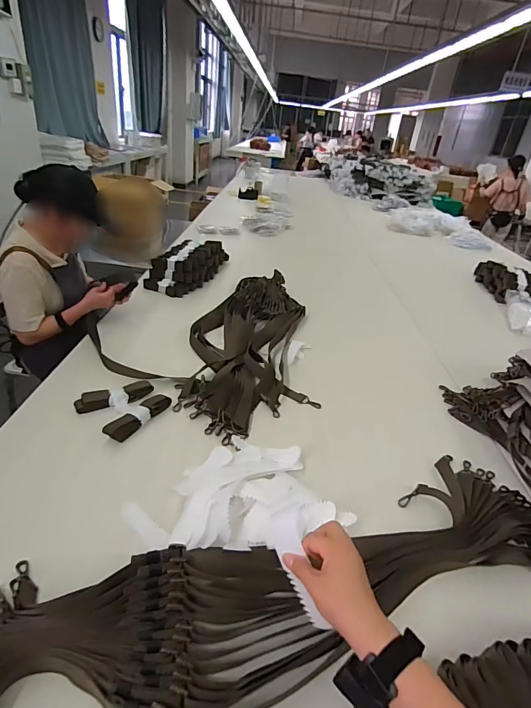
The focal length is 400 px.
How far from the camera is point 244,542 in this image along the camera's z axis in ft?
2.47

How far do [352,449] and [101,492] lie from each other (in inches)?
23.21

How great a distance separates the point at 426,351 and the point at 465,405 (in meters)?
0.34

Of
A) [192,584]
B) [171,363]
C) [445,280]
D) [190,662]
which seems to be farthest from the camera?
[445,280]

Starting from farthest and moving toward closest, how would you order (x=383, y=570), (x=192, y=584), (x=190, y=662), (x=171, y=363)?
(x=171, y=363), (x=383, y=570), (x=192, y=584), (x=190, y=662)

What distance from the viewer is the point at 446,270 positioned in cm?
257.5

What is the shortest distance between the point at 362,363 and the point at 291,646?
943 mm

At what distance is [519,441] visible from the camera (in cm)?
101.8

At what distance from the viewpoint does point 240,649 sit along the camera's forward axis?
591 millimetres

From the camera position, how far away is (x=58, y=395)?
104.2cm

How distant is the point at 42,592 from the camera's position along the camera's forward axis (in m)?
0.65

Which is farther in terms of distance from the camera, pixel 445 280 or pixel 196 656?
pixel 445 280

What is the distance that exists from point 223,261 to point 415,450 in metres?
1.49

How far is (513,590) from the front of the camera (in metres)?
0.72

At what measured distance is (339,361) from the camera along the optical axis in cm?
139.3

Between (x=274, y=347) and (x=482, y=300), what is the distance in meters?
1.41

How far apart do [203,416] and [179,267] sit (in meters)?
0.90

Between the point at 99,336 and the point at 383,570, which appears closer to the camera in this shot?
the point at 383,570

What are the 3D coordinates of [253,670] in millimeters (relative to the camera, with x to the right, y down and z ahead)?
(-17, 460, 577)

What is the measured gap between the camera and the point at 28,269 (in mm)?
1220

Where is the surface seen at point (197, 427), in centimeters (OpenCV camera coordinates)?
(-17.5, 19.0, 102.8)

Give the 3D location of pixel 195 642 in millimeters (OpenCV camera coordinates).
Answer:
(-102, 422, 580)

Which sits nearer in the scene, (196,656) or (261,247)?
(196,656)
